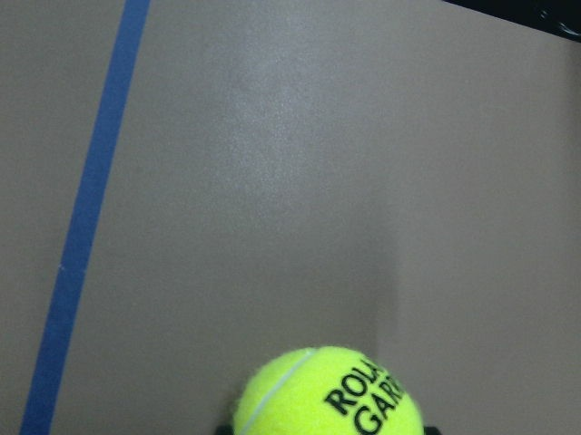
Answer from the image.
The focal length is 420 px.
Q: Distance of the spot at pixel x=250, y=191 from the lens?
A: 19.1 cm.
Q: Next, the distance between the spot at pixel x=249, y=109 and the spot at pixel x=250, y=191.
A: 4.0 cm.
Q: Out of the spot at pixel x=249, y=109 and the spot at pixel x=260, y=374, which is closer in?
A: The spot at pixel x=260, y=374.
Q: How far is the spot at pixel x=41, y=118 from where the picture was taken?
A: 17.6 cm.
